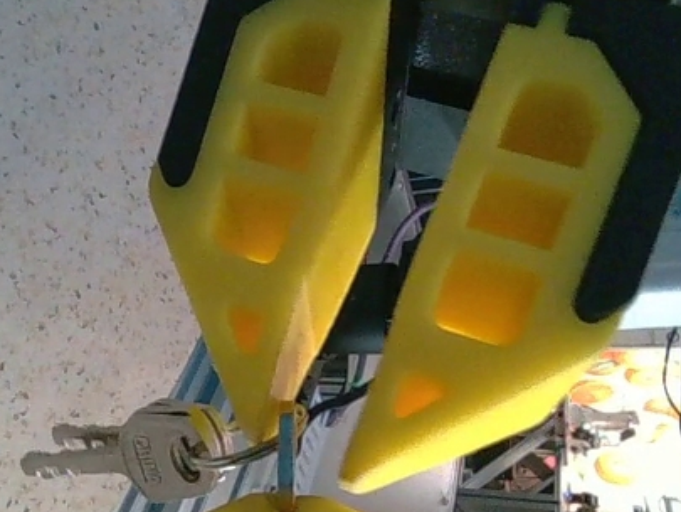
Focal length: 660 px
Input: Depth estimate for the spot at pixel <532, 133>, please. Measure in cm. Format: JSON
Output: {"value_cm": 9.1}
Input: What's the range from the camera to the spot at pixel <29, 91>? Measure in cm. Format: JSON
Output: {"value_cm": 24.3}
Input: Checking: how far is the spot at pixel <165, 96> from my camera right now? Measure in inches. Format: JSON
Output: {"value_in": 12.9}
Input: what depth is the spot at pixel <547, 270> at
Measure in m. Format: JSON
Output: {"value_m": 0.081}
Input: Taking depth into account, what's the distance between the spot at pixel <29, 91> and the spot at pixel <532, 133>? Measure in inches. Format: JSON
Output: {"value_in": 8.5}
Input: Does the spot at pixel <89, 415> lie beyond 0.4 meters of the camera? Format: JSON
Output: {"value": false}
